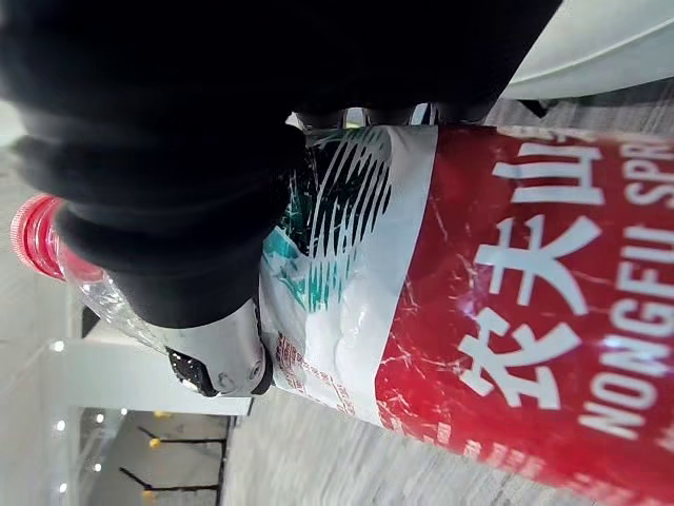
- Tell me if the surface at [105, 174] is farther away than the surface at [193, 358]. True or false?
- False.
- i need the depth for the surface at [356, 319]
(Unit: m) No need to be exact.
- About 0.07 m.
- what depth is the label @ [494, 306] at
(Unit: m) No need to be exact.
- About 0.05 m.
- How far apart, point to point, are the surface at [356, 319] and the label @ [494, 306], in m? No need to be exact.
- About 0.03 m.
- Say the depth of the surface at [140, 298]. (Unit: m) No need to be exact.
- About 0.06 m.
